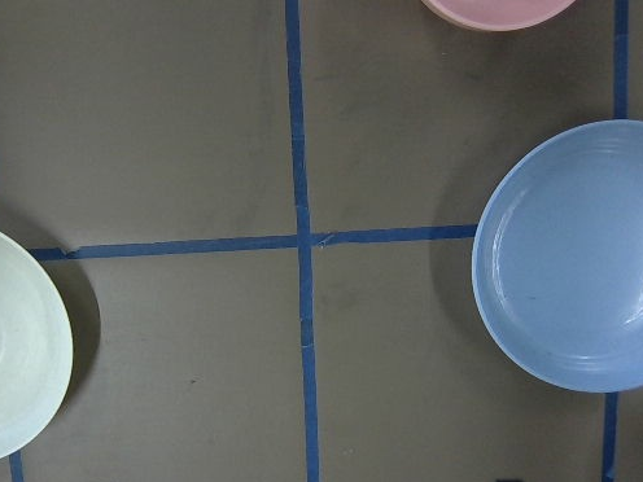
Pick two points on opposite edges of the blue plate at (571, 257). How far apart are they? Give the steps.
True size ~ 19.1 cm
Edge pixels: (571, 130), (571, 388)
Apparent size = 388 - 130 = 258 px
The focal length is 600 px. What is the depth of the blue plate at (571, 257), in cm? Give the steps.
Depth = focal length * true size / apparent size = 600 * 19.1 / 258 = 44.4 cm
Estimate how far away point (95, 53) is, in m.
0.453
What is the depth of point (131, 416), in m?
0.495
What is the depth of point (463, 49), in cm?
44.4
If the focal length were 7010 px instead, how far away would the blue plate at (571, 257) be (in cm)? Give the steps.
Depth = focal length * true size / apparent size = 7010 * 19.1 / 258 = 519.0 cm
